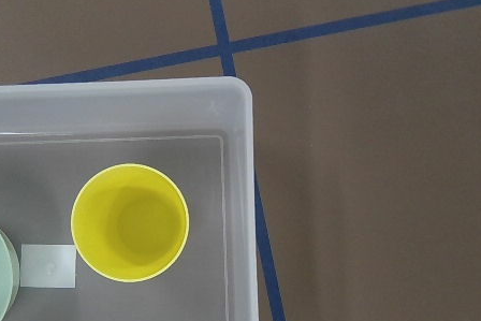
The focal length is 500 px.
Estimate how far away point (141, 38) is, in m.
0.41
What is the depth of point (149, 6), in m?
0.41
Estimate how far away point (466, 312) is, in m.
0.40
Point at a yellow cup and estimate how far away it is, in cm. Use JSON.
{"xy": [130, 212], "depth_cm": 39.9}
